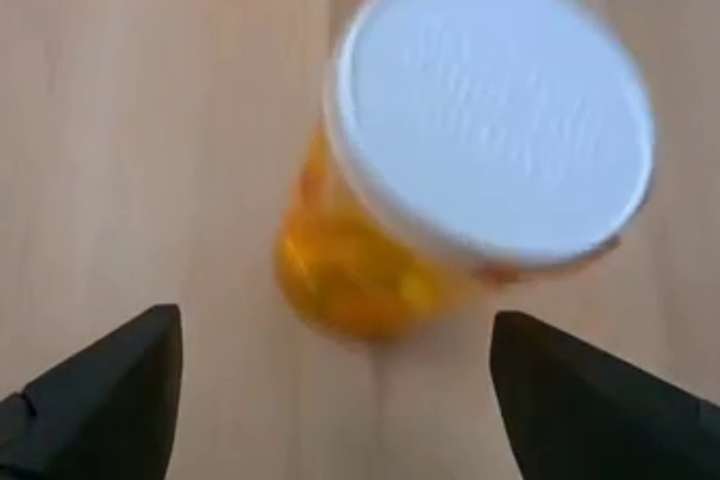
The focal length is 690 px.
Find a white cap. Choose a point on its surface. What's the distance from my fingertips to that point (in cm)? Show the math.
Where the fingertips would meet: pixel (348, 347), depth: about 11.0 cm
White cap: pixel (485, 103), depth: about 9.9 cm
Ahead = object depth - fingertip depth = 9.9 - 11.0 = -1.1 cm
Right of the fingertips: about 1.9 cm
Down from the fingertips: about -3.7 cm
Straight-line distance = sqrt(ahead^2 + right^2 + down^2) = sqrt((-1.1)^2 + 1.9^2 + (-3.7)^2) = 4.3 cm
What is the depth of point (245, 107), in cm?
16.8
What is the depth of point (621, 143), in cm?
9.9
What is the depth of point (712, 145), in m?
0.20
